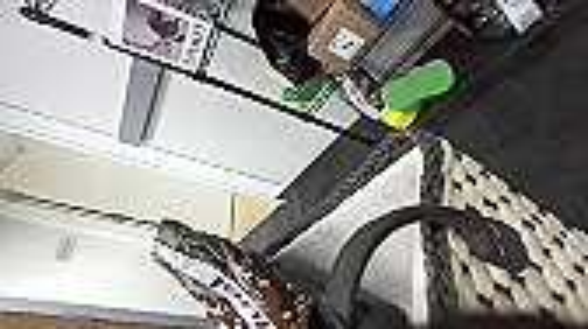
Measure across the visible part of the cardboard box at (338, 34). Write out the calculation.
Real span ~ 13.0 cm
Edge pixels: (323, 22), (359, 50)
Apparent span = sqrt((359 - 323)**2 + (50 - 22)**2) = 46 px
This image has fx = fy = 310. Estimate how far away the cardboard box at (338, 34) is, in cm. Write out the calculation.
Distance from the camera = focal length * real span / apparent span = 310 * 13.0 / 46 = 87.6 cm
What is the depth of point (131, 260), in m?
2.751
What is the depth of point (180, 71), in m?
0.981
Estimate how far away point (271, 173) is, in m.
2.100
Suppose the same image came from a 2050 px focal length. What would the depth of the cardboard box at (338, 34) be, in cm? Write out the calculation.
Distance from the camera = focal length * real span / apparent span = 2050 * 13.0 / 46 = 579.3 cm
